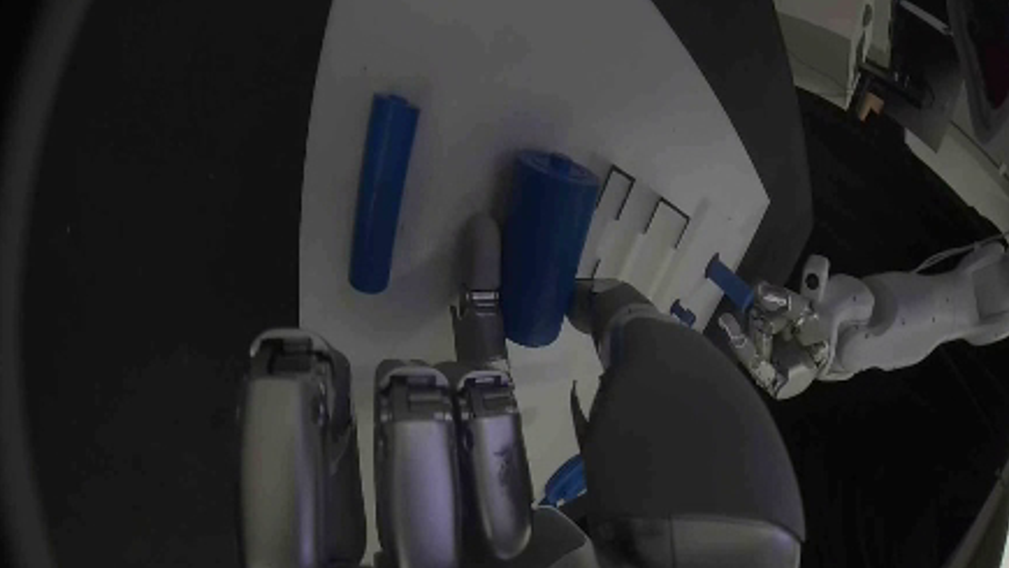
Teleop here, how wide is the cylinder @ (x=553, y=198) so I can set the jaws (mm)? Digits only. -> 27
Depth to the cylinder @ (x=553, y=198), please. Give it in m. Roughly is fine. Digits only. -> 0.10
